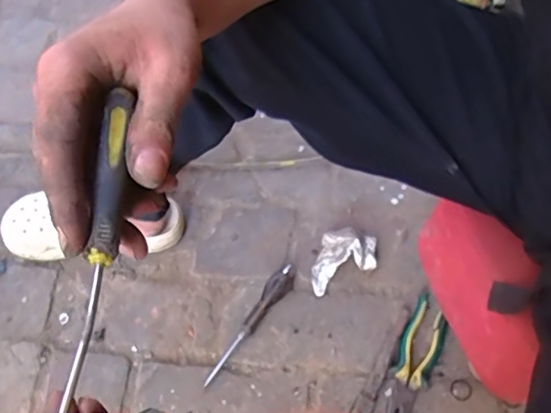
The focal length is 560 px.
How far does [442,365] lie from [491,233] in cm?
24.9

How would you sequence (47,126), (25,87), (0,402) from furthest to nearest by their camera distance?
(25,87) → (0,402) → (47,126)

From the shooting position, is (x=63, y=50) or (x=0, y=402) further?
(x=0, y=402)

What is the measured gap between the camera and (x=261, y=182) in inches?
35.00

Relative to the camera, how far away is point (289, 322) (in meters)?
0.785

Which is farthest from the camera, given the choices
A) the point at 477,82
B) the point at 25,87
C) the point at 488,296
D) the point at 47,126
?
the point at 25,87

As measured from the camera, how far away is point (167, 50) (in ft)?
0.847

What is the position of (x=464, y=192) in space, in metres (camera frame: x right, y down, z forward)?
(0.182, -0.014, 0.541)

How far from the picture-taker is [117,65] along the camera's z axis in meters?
0.253

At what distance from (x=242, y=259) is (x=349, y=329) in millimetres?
187

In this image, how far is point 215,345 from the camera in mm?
772

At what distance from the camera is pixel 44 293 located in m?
0.790

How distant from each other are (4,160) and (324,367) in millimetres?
591

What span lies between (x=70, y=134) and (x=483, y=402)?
0.691 meters

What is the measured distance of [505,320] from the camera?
0.590 metres

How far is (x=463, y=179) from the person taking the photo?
524mm

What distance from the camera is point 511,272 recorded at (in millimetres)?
583

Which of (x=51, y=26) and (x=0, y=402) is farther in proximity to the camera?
(x=51, y=26)

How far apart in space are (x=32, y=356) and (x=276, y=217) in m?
0.400

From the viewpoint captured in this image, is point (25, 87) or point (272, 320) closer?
point (272, 320)

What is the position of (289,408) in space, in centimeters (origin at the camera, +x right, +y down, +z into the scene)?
(1.9, 26.9, 73.3)

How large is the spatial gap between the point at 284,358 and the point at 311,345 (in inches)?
1.62

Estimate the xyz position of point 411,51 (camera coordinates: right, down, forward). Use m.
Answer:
(0.121, -0.138, 0.503)
